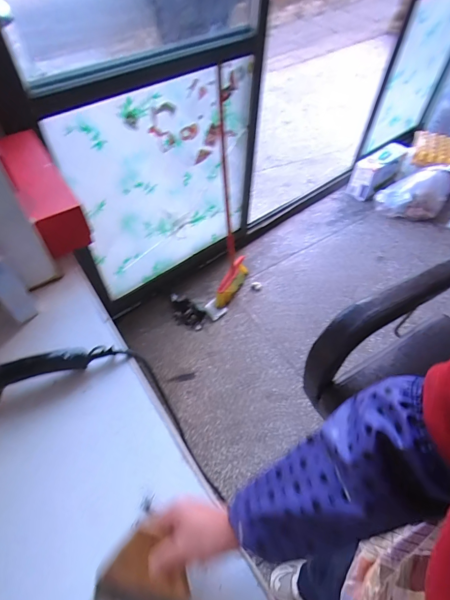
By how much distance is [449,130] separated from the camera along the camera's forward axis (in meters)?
2.131

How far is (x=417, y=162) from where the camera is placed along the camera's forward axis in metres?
2.043

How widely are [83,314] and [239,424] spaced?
802 millimetres

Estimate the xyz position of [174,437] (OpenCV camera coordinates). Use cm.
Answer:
(-7.5, 20.5, 52.0)

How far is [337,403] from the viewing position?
915mm

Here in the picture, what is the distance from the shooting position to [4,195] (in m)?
0.544

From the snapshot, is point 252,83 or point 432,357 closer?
point 432,357

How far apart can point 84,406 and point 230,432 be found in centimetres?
78.8

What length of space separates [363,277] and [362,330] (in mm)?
1055

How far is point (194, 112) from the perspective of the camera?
1192 millimetres

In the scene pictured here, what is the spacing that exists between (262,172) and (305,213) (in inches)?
15.52

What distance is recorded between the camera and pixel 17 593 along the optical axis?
0.431 metres

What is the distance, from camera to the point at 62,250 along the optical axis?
0.703m

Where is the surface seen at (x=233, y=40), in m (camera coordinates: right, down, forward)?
(0.027, -0.797, 1.080)

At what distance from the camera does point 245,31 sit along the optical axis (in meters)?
1.116

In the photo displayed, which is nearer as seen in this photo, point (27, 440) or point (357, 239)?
point (27, 440)

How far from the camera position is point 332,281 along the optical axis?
1681 mm

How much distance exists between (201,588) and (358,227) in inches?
72.34

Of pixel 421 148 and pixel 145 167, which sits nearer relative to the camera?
pixel 145 167

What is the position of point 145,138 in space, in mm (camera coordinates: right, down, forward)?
(-256, -519, 1128)

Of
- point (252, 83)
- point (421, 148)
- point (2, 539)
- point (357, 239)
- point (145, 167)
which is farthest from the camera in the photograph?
point (421, 148)

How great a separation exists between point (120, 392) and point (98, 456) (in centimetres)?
9.9

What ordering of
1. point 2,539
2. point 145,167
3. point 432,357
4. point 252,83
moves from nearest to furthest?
1. point 2,539
2. point 432,357
3. point 145,167
4. point 252,83
